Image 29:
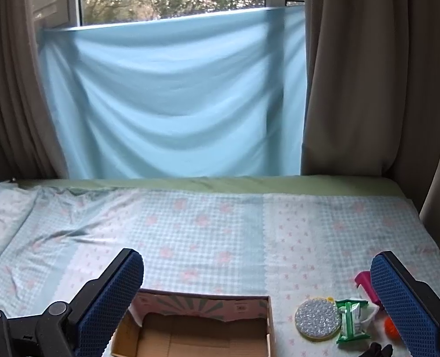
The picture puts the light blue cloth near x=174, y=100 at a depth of 113.4 centimeters.
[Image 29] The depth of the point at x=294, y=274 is 65.7 centimeters.
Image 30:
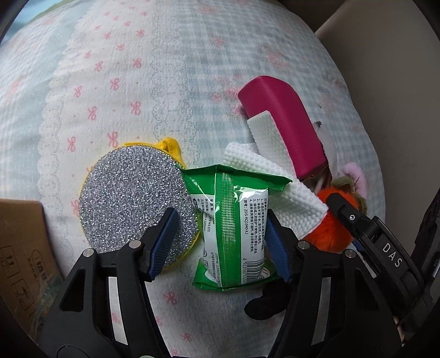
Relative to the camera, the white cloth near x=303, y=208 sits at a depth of 10.4 centimeters.
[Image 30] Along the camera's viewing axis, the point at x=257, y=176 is 10.3 centimeters out.
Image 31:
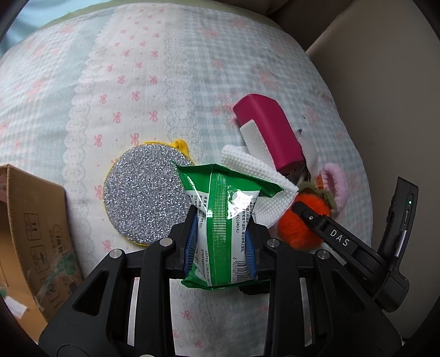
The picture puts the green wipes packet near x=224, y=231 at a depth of 9.4 centimeters.
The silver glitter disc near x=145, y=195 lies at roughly 15.4 centimeters from the camera.
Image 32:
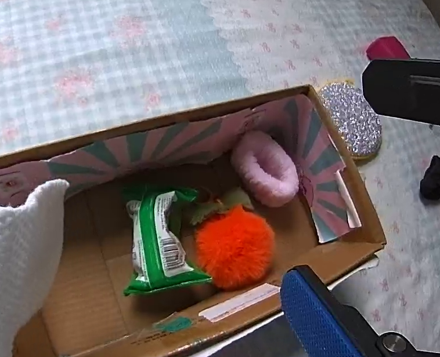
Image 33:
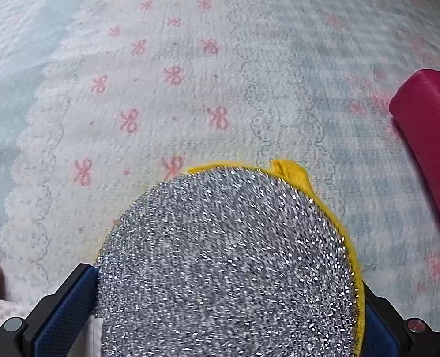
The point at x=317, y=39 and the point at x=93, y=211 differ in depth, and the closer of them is the point at x=93, y=211.
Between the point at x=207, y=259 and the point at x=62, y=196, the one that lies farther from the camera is the point at x=62, y=196.
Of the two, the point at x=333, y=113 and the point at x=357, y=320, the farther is the point at x=333, y=113.
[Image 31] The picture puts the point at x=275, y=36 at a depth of 34.4 centimeters.
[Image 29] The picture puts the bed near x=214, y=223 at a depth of 84.4 centimeters.
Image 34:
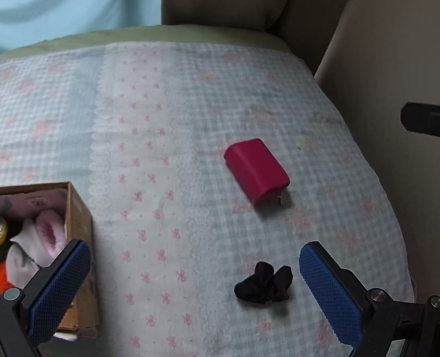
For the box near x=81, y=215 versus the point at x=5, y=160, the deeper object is the point at x=5, y=160.
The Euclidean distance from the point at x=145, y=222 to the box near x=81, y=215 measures 9.7 centimeters.
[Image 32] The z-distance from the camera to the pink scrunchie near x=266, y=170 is 35.7 centimeters.
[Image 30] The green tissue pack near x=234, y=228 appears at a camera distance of 9.5 centimeters.
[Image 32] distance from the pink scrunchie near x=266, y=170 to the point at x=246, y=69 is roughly 15.5 centimeters
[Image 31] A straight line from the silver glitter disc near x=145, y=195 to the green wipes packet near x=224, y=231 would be 9.7 centimeters long.
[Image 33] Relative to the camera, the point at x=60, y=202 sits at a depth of 12.1 centimeters.
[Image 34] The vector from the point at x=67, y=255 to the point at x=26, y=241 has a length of 23.8 centimeters.
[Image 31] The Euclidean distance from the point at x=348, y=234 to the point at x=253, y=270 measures 9.1 centimeters.
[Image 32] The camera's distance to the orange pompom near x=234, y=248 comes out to 30.0 centimeters.
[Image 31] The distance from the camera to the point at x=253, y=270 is 7.1 centimeters.
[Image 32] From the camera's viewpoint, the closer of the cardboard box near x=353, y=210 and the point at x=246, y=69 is the cardboard box near x=353, y=210.
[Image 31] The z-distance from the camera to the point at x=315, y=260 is 6.2 centimeters.
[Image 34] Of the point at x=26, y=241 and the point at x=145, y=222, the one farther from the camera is the point at x=145, y=222.
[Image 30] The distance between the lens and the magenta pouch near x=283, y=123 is 13.3 centimeters.
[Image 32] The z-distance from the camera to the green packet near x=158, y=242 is 29.3 centimeters.
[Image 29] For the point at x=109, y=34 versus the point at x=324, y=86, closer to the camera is the point at x=324, y=86.
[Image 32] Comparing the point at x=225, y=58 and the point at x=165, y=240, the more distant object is the point at x=225, y=58.
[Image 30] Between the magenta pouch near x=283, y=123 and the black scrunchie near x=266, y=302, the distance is 16.6 centimeters.
